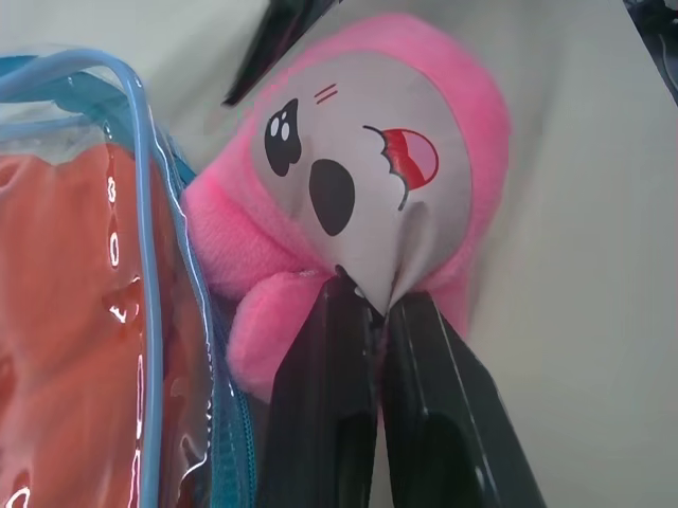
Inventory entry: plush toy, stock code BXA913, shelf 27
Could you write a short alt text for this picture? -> A black gripper pinches the face of a soft toy beside a clear zippered bag.
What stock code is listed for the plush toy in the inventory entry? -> The stock code listed for the plush toy is BXA913.
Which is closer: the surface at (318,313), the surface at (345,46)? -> the surface at (318,313)
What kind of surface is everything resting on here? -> A plain, off-white surface
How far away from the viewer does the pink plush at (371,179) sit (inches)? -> 3 inches
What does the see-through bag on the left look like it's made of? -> It looks like clear, shiny plastic with blue trim.
